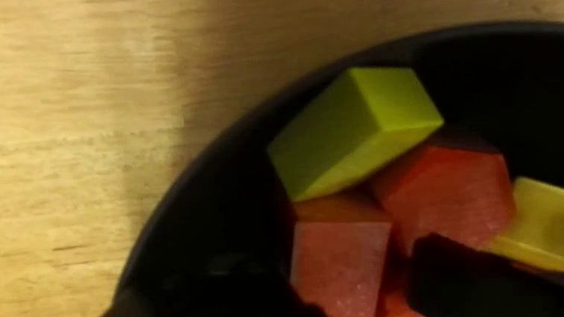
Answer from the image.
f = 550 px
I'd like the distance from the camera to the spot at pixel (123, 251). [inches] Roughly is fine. It's roughly 7 inches from the lens.
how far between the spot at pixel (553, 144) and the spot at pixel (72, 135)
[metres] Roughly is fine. Just about 0.15 metres.
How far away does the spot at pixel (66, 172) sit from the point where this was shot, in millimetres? It's 174 millimetres away.
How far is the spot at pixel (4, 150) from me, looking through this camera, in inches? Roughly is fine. The spot at pixel (4, 150) sits about 7 inches away.
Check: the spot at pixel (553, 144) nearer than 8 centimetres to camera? Nope
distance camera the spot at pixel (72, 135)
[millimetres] Roughly 171 millimetres from the viewpoint.
